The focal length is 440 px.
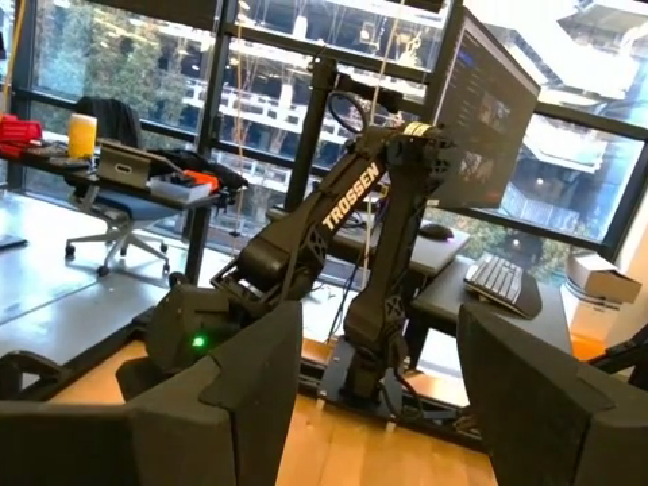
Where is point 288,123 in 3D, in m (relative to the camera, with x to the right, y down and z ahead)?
(-0.279, -0.941, 3.462)

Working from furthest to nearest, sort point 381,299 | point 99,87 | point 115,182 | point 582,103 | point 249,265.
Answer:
point 99,87, point 582,103, point 115,182, point 381,299, point 249,265

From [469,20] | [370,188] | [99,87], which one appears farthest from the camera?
[99,87]

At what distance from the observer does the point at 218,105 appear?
3517mm

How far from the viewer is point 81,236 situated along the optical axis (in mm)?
3146

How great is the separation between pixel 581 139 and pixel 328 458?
11.362 feet

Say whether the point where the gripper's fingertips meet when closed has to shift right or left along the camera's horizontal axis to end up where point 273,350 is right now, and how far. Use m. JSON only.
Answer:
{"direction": "left", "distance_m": 0.024}

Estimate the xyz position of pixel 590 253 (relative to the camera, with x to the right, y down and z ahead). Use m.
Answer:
(2.112, 0.080, 3.349)

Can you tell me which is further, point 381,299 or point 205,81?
point 205,81

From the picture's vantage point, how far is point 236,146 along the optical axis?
11.605ft

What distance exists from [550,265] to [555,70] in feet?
4.859

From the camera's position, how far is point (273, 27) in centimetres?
335.6

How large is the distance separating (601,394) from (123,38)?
4144mm

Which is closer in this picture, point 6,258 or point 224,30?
point 6,258

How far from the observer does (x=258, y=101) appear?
347.2 cm

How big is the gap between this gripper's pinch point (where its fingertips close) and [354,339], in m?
0.541

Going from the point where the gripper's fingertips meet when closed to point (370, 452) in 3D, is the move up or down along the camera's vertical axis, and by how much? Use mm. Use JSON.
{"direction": "down", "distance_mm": 263}

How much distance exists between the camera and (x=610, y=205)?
3.266 meters

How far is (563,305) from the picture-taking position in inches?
49.16

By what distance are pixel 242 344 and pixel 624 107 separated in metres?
3.882

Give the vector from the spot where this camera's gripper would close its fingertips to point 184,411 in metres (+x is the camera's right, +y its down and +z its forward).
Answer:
(-0.033, 0.002, -0.051)

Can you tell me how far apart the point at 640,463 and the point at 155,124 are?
3.951 m

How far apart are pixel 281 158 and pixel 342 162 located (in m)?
3.103

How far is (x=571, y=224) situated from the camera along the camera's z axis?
334.6 cm

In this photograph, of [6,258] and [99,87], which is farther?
[99,87]

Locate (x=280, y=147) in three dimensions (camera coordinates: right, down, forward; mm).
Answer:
(-346, -758, 3505)

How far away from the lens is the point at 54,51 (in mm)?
3606
